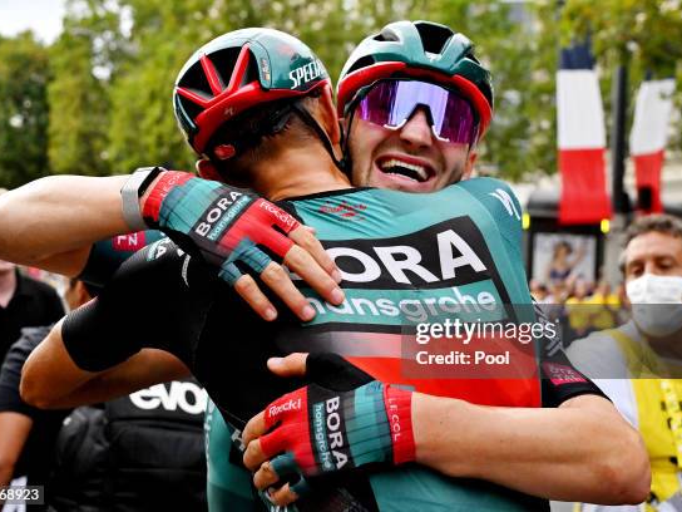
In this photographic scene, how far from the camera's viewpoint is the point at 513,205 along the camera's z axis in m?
2.40

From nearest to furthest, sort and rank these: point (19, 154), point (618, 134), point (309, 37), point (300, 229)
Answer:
point (300, 229)
point (618, 134)
point (309, 37)
point (19, 154)

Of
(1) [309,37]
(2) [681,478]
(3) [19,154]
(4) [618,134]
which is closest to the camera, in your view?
(2) [681,478]

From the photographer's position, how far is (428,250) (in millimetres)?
2189

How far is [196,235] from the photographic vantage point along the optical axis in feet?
7.05

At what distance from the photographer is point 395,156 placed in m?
2.72

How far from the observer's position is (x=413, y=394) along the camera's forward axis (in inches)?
80.8

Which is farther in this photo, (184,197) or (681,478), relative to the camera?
(681,478)

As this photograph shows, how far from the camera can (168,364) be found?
3006mm

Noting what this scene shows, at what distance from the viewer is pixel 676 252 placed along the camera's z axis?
4897 mm

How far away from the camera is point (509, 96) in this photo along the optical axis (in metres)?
34.0

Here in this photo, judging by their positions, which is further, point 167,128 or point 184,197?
point 167,128

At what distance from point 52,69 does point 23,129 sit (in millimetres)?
4815

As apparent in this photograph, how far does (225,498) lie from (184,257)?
716 mm

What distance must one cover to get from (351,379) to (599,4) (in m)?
14.4

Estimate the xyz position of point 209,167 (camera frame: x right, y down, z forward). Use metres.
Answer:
(-0.33, -0.22, 2.56)

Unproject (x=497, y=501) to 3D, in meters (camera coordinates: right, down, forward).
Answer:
(0.32, 0.50, 2.08)

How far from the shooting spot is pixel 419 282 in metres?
2.16

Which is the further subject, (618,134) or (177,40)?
(177,40)

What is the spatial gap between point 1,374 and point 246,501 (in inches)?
81.8

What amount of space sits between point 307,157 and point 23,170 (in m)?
74.6

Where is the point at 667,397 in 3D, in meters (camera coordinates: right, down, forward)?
(1.23, 0.53, 3.87)

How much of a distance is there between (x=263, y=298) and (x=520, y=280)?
23.9 inches
